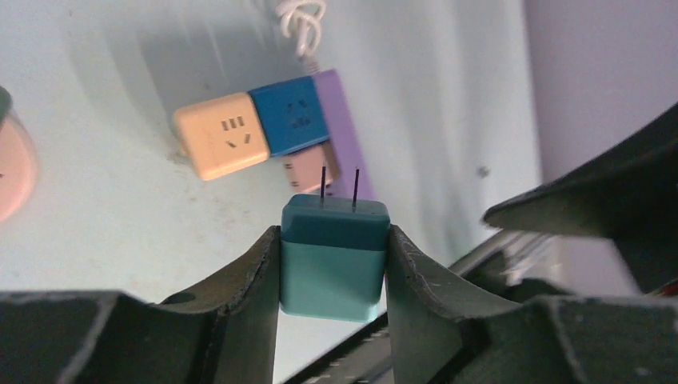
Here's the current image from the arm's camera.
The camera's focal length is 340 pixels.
Which way would a fan aimed from the tan socket cube located at (225, 144) at the teal plug located at (335, 228) push the air, left or right as seen by the camera?
Right.
With zero at the image's left edge, would a horizontal ruler reading at the tan socket cube located at (225, 144) exceed one at the teal plug located at (335, 228)?
No.
If the rule is 'grab the teal plug located at (335, 228) unless it is closer to the camera than the tan socket cube located at (225, 144)', should the teal plug located at (335, 228) be grabbed?
No.
Which is nearer to bumping into the bottom border of the picture: the teal plug located at (335, 228) or the blue socket cube located at (285, 100)?
The teal plug.
A robot must reject the incorrect claim about distance to the camera. Which does it reject: the blue socket cube located at (285, 100) is nearer or the teal plug located at (335, 228) is nearer?
The blue socket cube is nearer.
